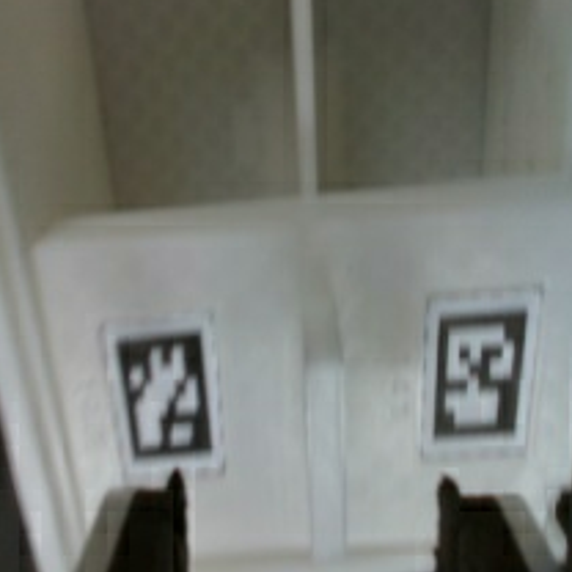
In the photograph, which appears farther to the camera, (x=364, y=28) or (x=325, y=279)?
(x=364, y=28)

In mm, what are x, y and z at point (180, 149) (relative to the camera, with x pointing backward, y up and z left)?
(-139, 24, 34)

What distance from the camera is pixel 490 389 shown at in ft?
0.335

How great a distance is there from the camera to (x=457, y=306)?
0.097 meters

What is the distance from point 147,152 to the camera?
13.9 centimetres

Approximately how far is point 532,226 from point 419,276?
24 millimetres

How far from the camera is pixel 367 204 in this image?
94mm

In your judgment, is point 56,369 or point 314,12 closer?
point 56,369

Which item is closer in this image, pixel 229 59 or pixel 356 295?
pixel 356 295

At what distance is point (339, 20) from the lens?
131 millimetres

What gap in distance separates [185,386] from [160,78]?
6.1cm

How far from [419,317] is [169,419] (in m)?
0.059

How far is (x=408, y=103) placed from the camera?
13.8 centimetres

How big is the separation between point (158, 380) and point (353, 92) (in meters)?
0.078

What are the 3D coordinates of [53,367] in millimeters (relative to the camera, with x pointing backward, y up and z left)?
(-98, -10, 52)

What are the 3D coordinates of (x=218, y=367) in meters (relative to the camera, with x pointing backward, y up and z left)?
(-0.099, -0.010, 0.015)

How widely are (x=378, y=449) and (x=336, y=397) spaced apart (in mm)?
28

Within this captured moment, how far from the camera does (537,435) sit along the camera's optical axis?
0.346ft

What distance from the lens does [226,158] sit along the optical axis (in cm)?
14.0

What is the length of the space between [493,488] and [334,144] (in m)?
0.072

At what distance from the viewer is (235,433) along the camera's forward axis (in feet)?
0.338
